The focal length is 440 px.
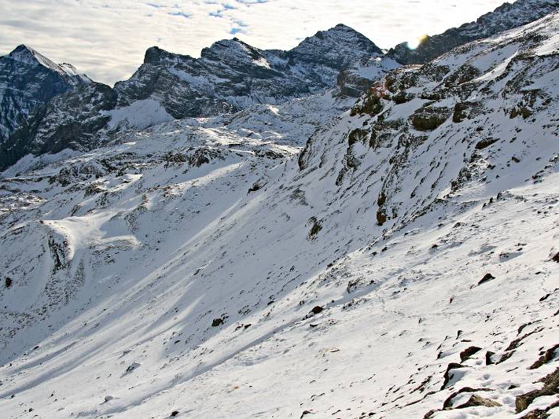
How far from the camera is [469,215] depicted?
2063 centimetres

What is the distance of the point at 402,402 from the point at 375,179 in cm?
2950

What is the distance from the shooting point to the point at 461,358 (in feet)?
31.8

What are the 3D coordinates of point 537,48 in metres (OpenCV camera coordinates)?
(21.54, -13.46, 35.87)

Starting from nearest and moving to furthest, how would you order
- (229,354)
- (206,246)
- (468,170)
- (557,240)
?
(557,240), (229,354), (468,170), (206,246)

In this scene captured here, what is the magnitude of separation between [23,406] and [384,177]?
30.0 meters

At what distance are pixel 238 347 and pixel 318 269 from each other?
8971 millimetres

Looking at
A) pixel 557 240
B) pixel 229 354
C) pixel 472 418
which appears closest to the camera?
pixel 472 418

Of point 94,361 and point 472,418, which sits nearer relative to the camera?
point 472,418

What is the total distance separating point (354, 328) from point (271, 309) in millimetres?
8133

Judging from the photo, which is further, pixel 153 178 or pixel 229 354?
pixel 153 178

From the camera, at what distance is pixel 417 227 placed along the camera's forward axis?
2293 cm

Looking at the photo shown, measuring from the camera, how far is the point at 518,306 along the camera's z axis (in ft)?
38.3

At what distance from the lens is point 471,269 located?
1586cm

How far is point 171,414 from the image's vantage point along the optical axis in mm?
16031

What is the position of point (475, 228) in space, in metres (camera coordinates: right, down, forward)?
(8.57, 0.83, 18.88)

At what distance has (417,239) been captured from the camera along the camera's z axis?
21523mm

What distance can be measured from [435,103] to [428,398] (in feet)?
111

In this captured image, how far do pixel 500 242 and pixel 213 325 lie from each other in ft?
57.4

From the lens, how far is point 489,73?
38.9m

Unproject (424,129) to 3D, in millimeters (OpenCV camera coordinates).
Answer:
(12102, -6702, 36184)

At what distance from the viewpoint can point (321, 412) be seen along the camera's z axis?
37.1 ft

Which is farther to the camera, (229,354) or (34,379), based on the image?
(34,379)
